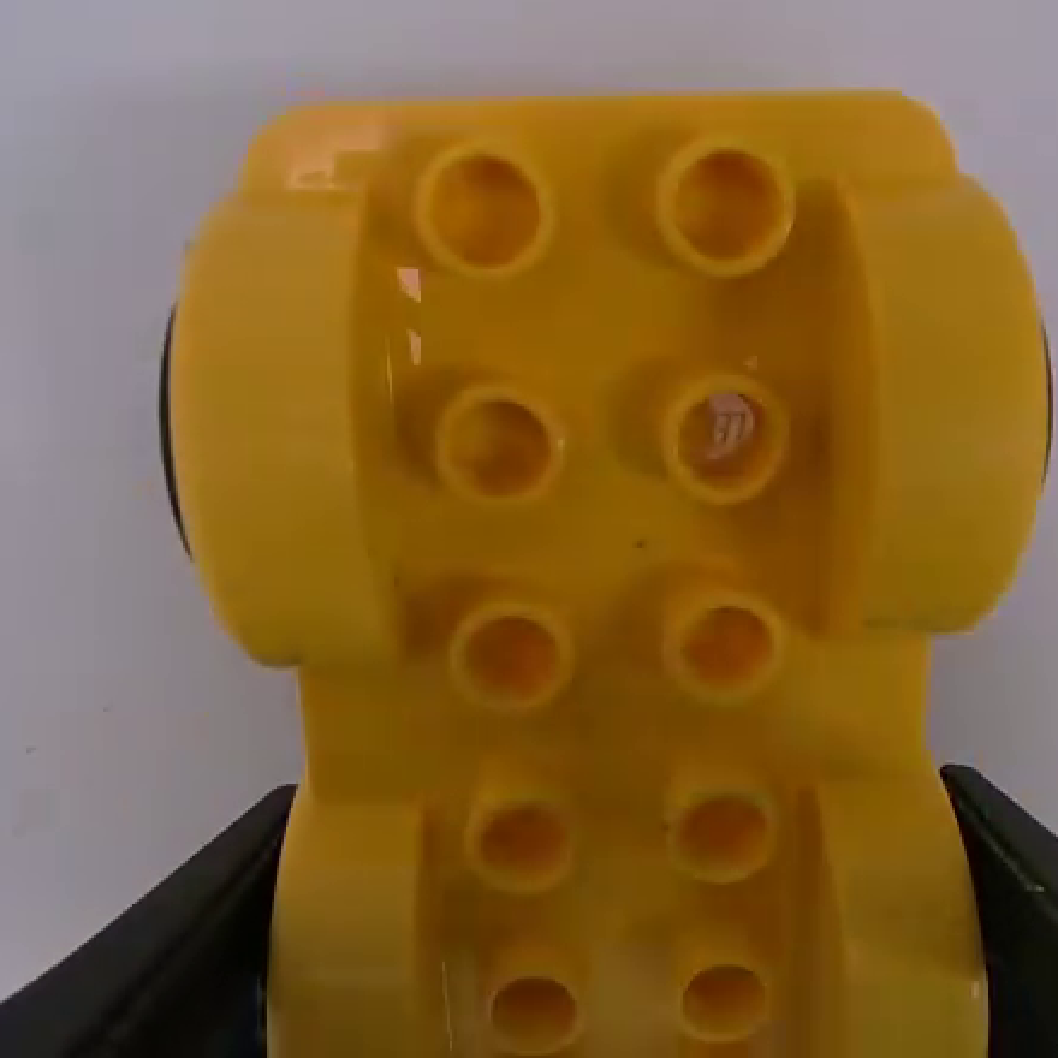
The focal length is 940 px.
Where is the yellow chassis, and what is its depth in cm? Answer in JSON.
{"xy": [607, 508], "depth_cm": 7.3}
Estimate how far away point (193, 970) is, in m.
0.065
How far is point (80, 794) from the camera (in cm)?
12.1
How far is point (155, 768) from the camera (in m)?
0.119
